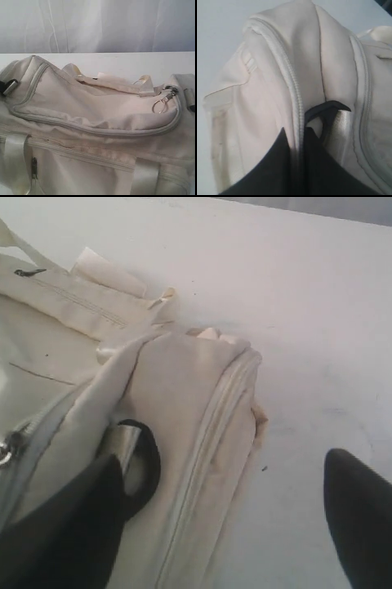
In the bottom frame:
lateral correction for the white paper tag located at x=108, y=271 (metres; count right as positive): -0.13
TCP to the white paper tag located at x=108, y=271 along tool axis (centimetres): 41
